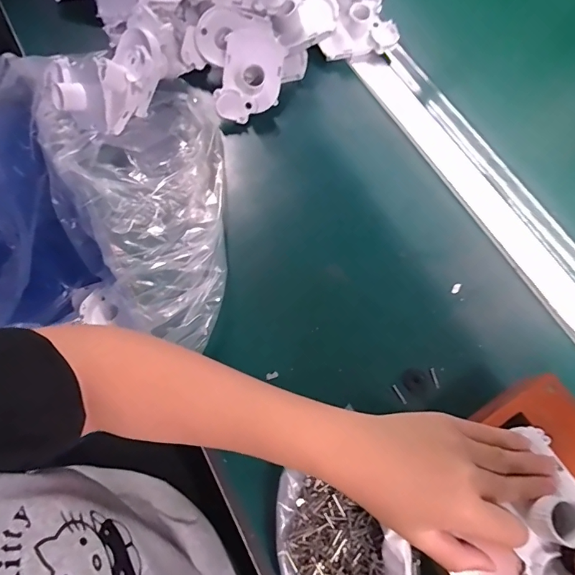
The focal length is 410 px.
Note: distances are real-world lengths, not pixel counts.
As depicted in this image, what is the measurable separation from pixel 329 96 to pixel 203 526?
19.82 inches

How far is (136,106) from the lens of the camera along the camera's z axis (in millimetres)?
437

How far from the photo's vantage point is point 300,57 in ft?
1.575

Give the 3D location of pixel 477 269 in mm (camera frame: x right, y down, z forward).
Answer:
(192, -19, 413)

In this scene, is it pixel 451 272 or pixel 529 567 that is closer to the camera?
pixel 529 567

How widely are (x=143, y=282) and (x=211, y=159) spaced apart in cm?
15.0

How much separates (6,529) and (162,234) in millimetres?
276

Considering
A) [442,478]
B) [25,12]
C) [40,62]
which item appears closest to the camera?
[442,478]

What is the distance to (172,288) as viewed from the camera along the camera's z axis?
0.397 m

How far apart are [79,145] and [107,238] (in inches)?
4.59

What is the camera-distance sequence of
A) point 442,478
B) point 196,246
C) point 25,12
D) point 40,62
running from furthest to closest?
point 25,12 → point 40,62 → point 196,246 → point 442,478

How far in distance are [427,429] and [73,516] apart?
0.221 meters

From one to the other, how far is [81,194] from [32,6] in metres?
0.310

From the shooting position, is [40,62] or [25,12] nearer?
[40,62]

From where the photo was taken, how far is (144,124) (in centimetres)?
46.3

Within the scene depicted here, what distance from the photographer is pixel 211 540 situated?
41.7 cm

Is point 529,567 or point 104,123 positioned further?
point 104,123

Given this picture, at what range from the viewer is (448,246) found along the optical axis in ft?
1.390

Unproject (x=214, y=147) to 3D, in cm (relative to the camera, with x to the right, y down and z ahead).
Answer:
(-7.9, -15.2, 44.3)

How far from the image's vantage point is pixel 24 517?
219mm

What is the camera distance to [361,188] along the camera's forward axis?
454 mm

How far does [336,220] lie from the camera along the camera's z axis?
1.435ft

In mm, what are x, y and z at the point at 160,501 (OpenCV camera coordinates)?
(-131, 221, 423)
